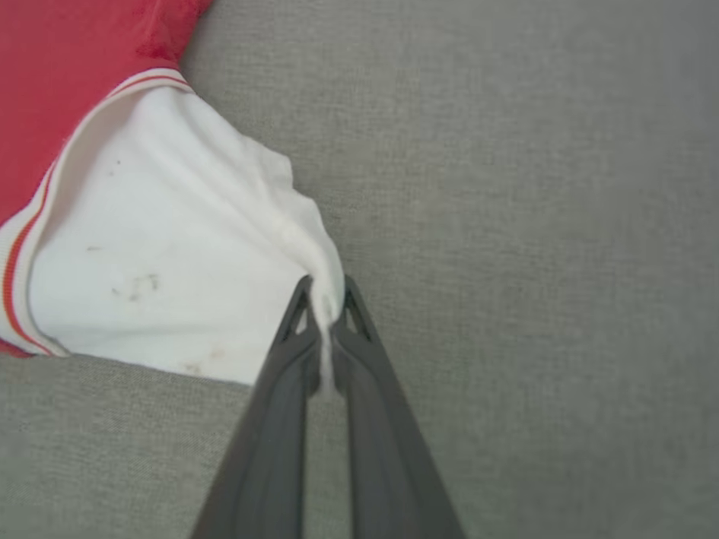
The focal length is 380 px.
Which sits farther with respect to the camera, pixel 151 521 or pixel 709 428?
pixel 709 428

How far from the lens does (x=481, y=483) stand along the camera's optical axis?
15.7 centimetres

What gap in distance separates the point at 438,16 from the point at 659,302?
0.197 metres

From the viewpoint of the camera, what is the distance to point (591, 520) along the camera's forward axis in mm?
158

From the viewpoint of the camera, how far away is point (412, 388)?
163mm

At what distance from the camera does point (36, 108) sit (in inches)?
6.89

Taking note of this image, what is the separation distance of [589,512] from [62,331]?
234 millimetres

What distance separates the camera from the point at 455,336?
17.1cm

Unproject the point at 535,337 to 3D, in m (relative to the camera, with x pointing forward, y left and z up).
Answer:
(0.175, -0.079, -0.030)

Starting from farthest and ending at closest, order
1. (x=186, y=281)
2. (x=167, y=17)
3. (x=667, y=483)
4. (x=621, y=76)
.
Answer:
(x=621, y=76), (x=167, y=17), (x=667, y=483), (x=186, y=281)

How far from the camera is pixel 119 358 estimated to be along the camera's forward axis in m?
0.150

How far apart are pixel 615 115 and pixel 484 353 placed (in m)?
0.161

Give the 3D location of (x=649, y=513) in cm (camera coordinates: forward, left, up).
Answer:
(16.1, -12.1, -10.2)

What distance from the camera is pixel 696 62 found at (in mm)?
238

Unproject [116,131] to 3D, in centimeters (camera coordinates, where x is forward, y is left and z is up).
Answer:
(15.8, 11.2, 6.4)

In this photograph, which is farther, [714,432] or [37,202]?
[714,432]

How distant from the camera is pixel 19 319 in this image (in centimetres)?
14.3

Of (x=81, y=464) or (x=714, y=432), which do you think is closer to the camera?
(x=81, y=464)

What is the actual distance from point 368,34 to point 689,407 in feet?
0.809

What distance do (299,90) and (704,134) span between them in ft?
0.763

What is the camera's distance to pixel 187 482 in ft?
0.474

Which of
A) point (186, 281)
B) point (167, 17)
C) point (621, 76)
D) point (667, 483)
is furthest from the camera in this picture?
point (621, 76)

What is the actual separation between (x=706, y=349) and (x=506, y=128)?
0.144 metres
